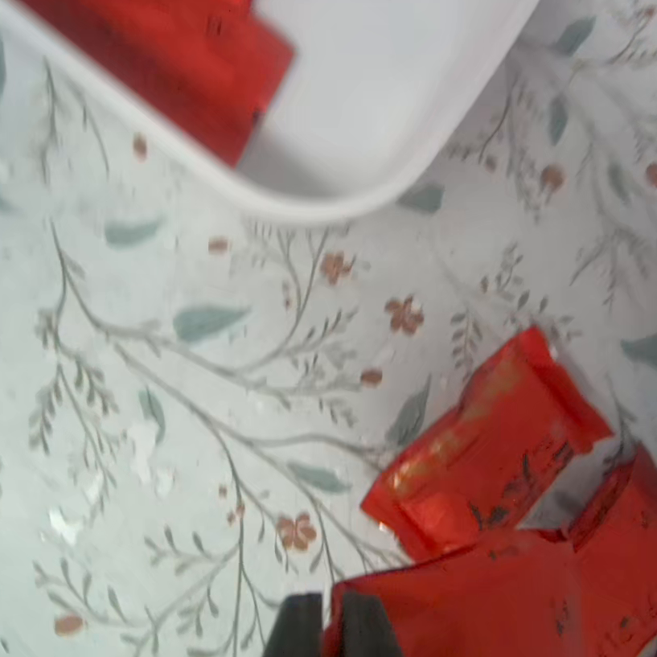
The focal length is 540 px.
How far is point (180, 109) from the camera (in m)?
0.22
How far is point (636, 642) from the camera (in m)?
0.23
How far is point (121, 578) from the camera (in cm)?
21.1
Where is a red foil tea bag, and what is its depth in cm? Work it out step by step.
Pixel: (474, 474)
Edges: (399, 539), (570, 377)
Span in pixels = sqrt((570 - 399)**2 + (539 - 377)**2) = 236 px
Physical span ~ 9.2 cm
Depth = focal length * physical span / span in pixels = 540 * 9.2 / 236 = 21.1 cm
